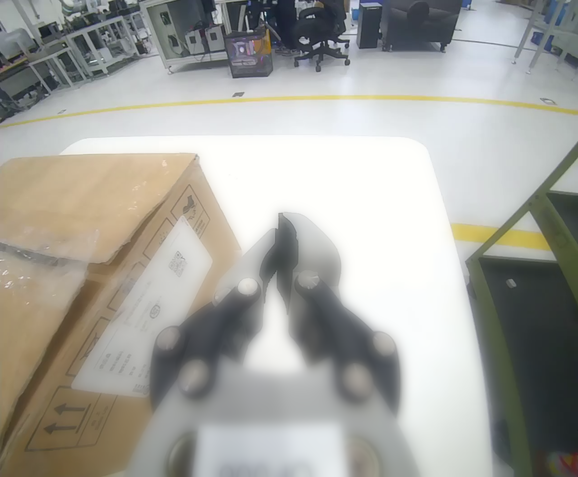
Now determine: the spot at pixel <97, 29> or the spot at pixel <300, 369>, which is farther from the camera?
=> The spot at pixel <97, 29> is deeper.
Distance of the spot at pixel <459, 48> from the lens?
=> That's 8.5 ft.
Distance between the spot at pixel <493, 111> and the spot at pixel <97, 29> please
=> Around 17.8 ft, point to point.
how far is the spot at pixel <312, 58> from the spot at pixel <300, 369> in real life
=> My estimate is 10.9 ft.
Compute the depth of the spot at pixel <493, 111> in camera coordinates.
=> The spot at pixel <493, 111> sits about 5.3 ft away.
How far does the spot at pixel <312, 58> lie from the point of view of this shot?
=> The spot at pixel <312, 58> sits about 8.7 ft away.
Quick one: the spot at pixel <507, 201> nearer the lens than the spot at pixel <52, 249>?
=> nope
